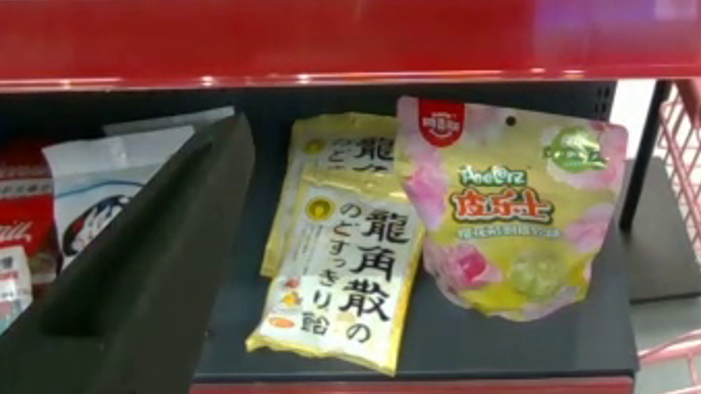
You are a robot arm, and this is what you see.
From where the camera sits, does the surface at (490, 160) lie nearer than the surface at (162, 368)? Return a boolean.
False

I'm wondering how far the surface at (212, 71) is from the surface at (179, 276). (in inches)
roughly 8.4 in

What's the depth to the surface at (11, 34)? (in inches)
That's 12.0 in.

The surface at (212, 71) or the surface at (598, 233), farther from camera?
The surface at (598, 233) is the farther one.

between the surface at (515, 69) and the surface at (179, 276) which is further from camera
The surface at (515, 69) is the more distant one.

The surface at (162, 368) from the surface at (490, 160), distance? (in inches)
Roughly 17.2 in.

